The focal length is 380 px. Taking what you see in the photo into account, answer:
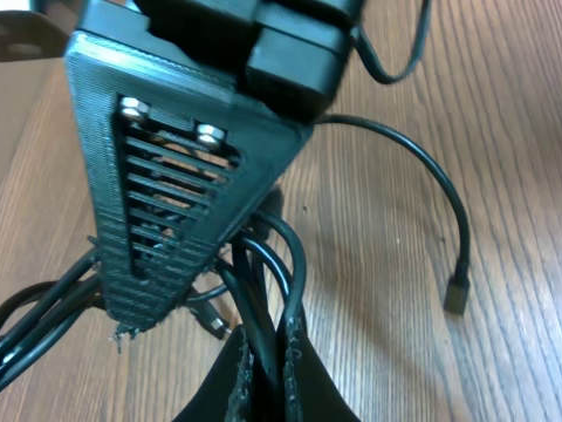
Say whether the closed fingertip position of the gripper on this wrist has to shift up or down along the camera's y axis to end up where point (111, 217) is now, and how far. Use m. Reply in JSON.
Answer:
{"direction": "up", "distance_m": 0.032}

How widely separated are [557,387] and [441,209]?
14.1 cm

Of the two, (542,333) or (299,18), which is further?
(542,333)

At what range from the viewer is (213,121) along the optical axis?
3.49 inches

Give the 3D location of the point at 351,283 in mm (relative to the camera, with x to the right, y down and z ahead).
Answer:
(58, 59, 311)

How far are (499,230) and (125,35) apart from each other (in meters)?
0.295

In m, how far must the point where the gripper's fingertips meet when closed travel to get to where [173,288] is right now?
0.036

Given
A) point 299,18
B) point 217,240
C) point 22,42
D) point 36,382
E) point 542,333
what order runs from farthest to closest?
1. point 36,382
2. point 542,333
3. point 22,42
4. point 217,240
5. point 299,18

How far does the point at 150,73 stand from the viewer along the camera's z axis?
85mm

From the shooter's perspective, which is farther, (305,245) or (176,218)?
(305,245)

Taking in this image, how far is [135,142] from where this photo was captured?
95mm

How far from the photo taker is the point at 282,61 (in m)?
0.071

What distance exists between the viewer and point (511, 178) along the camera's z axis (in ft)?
0.998

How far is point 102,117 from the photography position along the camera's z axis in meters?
0.091

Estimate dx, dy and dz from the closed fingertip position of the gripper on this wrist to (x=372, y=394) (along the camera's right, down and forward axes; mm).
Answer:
(69, 99, 180)

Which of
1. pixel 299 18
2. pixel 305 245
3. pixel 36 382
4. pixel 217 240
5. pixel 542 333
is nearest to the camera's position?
pixel 299 18

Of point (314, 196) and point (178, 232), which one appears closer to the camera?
point (178, 232)

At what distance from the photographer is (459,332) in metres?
0.273

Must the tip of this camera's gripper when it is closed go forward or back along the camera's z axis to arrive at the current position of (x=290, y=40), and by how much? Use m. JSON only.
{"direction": "back", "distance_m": 0.025}

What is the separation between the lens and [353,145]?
36.2 centimetres

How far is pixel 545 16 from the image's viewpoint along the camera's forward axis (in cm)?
35.1

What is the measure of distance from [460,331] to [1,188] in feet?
1.887

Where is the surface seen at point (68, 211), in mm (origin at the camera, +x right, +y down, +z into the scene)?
(-255, 1, 451)

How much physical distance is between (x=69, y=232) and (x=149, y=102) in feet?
1.351

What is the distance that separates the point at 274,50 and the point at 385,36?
382mm

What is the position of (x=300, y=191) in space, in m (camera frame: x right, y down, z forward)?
(0.018, -0.018, 0.361)

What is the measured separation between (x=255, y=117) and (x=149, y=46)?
2.8cm
